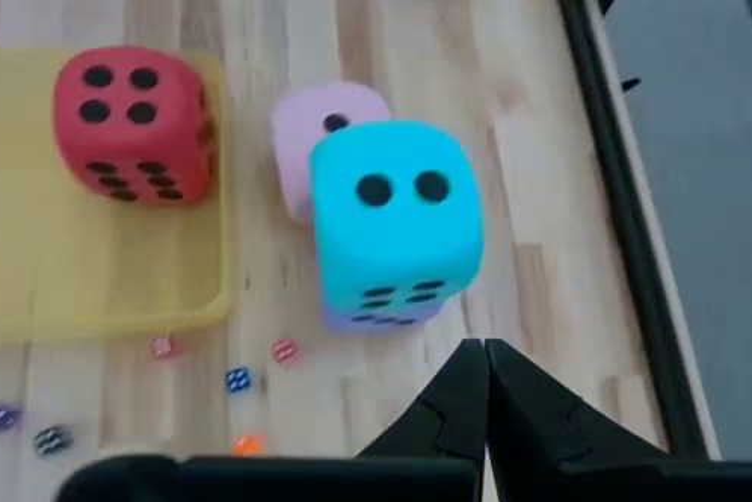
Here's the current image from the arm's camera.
For a person standing where the camera is and facing the same way, which hand, left or right, is nearer to the red die @ <132, 115>?
Options: left | right
left
A mislabeled point sits on the cyan die @ <394, 180> although it was supposed to mark the red die @ <132, 115>. Is the mistake an offset to the right or left?
Options: right | left
right
In 'from the camera, the purple die @ <2, 415> is on the ___ of the cyan die @ <394, 180>', which option is incorrect, right or left?
Options: right | left
right
If you cropped rows off the bottom of the photo one at a time, which of the purple die @ <2, 415> or the cyan die @ <394, 180> would disappear first?
Options: the cyan die | the purple die
the purple die
If you cropped rows off the top of the photo one at a time, which of the cyan die @ <394, 180> or the purple die @ <2, 415> would disappear first?
Options: the purple die | the cyan die
the cyan die
